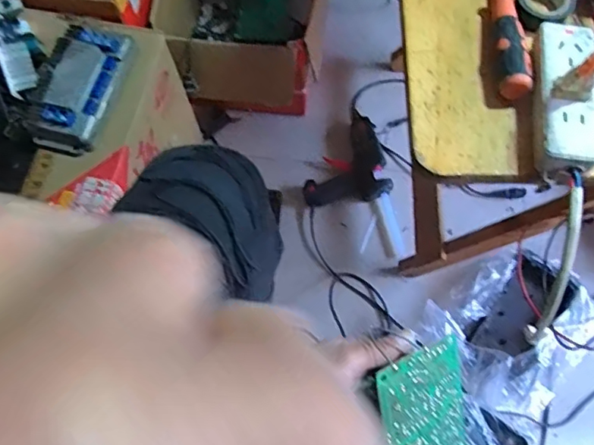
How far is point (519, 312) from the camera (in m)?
0.882
